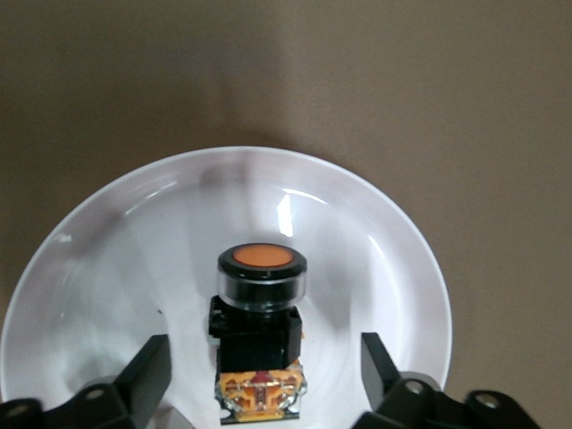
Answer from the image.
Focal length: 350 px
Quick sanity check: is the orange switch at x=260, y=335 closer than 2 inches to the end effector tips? yes
